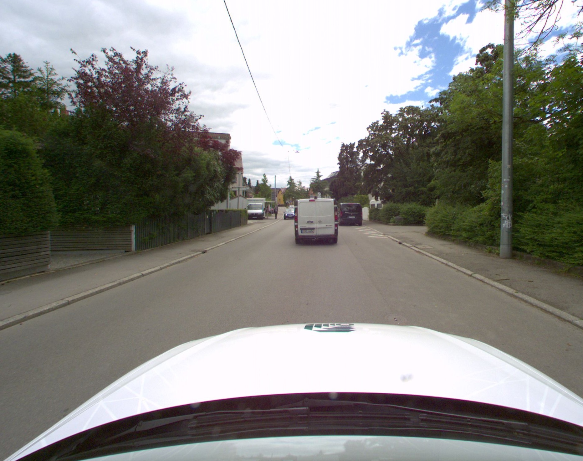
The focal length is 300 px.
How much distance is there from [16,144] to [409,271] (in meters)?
9.12

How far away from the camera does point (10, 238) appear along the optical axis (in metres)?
7.12

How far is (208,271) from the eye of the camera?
8107mm

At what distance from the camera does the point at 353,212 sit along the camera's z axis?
23927 millimetres

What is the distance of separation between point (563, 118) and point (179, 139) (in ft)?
39.0

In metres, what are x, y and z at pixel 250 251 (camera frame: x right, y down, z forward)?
(-1.38, 0.73, 11.22)

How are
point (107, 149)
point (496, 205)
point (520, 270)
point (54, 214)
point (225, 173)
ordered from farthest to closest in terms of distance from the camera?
point (225, 173), point (107, 149), point (496, 205), point (54, 214), point (520, 270)

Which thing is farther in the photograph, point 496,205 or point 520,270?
point 496,205

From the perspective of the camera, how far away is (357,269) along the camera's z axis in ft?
24.1

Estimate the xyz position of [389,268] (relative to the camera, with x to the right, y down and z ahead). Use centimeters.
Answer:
(252, 94, 755)

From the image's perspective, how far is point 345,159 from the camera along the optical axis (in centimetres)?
5760

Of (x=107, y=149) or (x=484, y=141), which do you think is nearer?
(x=107, y=149)

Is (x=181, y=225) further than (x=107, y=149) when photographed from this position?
Yes

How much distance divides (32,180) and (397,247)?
1094 cm

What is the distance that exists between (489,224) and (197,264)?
9544 mm

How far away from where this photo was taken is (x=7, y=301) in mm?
5769

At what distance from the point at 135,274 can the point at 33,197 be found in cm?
270

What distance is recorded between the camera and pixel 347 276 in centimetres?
666

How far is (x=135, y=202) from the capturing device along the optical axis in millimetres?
11236

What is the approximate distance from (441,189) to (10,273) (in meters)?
14.8

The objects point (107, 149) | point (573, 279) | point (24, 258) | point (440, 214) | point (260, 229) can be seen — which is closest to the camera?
point (573, 279)

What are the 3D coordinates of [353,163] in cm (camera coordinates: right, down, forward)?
(1233, -1285, 5755)

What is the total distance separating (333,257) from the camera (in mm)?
9377
